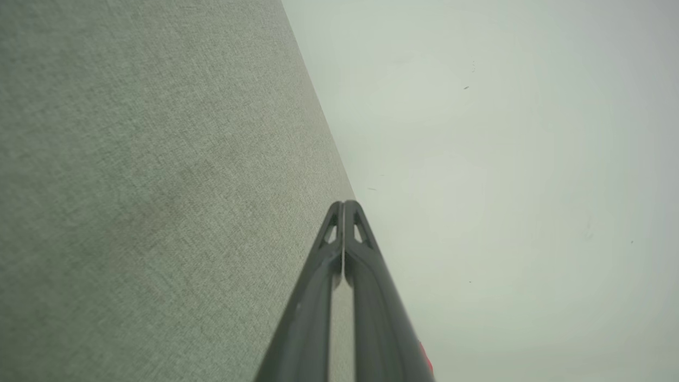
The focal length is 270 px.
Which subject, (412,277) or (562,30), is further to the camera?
(412,277)

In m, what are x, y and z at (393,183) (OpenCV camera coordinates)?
(0.118, -0.017, 0.574)

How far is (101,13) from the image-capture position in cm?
13.8

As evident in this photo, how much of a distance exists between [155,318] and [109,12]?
17.2 centimetres

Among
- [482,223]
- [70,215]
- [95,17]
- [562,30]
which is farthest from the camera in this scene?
[482,223]

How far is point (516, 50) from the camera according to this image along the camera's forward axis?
0.45m

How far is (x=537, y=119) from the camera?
1.555ft

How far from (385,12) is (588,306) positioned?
0.80 meters

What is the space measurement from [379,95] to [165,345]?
508 mm

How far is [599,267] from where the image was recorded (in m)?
0.55

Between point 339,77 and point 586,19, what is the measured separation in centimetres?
41.3

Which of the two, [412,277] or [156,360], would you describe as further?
[412,277]

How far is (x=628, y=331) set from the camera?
24.18 inches

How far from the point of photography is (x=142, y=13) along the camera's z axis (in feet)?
0.53

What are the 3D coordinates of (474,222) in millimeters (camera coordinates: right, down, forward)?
(297, 70, 568)

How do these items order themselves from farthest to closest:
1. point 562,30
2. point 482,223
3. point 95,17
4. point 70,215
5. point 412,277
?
1. point 412,277
2. point 482,223
3. point 562,30
4. point 95,17
5. point 70,215

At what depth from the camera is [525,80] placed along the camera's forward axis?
1.507 feet

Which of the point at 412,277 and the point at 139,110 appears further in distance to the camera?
the point at 412,277

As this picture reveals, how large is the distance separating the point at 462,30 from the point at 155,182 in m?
0.53

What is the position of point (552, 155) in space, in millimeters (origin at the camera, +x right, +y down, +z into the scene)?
(406, -68, 488)

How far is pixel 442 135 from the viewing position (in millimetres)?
521

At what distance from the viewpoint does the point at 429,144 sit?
20.97 inches
